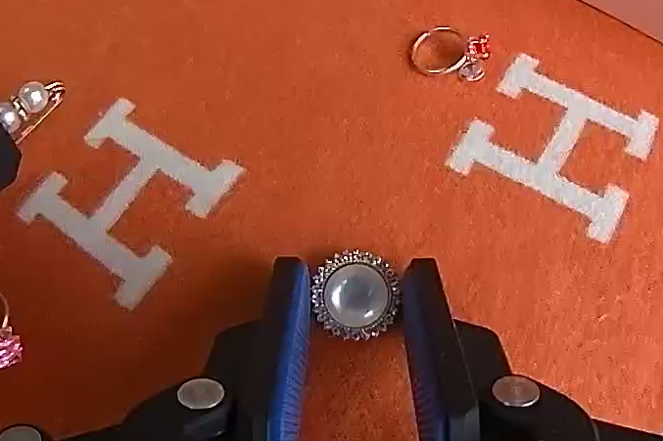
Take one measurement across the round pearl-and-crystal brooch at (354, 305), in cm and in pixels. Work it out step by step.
True span ≈ 1.9 cm
Opposite edges: (354, 251), (354, 339)
Span in pixels = 339 - 251 = 88 px
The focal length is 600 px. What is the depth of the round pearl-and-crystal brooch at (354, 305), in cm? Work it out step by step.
Distance from the camera = focal length × true span / span in pixels = 600 × 1.9 / 88 = 13.0 cm
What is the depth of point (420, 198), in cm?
14.3
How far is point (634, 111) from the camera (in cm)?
15.5
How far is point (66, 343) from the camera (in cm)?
12.4
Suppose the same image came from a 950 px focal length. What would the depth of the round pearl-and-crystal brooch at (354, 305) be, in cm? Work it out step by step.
Distance from the camera = focal length × true span / span in pixels = 950 × 1.9 / 88 = 20.5 cm
